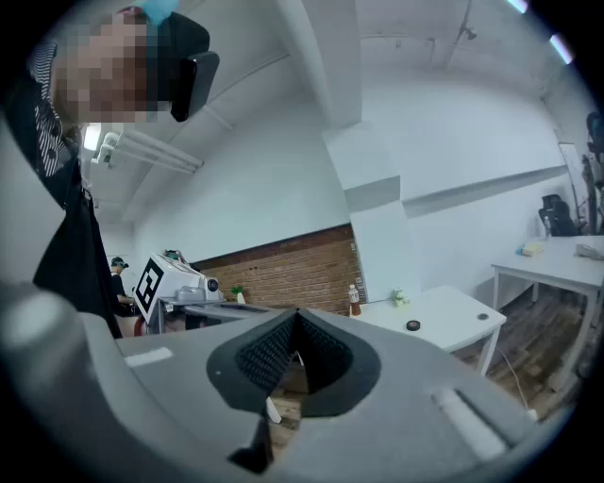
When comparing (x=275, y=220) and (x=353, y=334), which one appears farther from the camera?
(x=275, y=220)

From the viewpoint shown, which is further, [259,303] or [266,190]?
[259,303]

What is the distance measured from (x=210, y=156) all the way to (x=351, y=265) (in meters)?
2.043

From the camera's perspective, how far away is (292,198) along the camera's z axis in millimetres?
1143

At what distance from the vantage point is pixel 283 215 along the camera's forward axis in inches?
45.90

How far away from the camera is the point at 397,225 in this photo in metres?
0.844

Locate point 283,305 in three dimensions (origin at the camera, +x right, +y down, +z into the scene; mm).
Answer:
(-155, 647, 1330)

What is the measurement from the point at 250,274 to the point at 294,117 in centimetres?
167.0

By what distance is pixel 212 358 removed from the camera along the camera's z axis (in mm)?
41

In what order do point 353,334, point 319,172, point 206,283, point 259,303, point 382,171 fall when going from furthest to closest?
point 259,303 → point 319,172 → point 382,171 → point 206,283 → point 353,334

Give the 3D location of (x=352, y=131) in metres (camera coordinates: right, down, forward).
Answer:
(0.362, -0.737, 0.799)

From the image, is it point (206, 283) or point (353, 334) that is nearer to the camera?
point (353, 334)

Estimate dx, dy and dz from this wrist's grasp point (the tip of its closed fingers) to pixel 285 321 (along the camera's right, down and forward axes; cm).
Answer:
(-0.2, 0.2, -1.8)

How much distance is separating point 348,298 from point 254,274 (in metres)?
0.956

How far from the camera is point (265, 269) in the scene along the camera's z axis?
54.65 inches

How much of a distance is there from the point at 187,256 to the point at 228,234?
863 millimetres

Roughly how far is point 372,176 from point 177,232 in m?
2.391

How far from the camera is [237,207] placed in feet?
4.333

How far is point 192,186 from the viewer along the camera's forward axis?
62.16 inches

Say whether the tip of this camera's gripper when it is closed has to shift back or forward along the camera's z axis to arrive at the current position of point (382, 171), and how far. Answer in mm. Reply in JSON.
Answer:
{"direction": "forward", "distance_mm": 641}

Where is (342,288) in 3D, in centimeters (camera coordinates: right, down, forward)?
(36.8, 41.7, 116.2)

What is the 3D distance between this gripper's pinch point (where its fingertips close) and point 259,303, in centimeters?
151.6

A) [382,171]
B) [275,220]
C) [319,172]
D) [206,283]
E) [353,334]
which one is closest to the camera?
[353,334]

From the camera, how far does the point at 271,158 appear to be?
1.209 meters

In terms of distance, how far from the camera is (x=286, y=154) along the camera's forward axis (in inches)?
45.79

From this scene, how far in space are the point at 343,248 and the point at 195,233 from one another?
1.702m

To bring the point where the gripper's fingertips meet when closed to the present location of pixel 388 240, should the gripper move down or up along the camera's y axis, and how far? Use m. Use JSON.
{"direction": "up", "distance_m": 0.051}
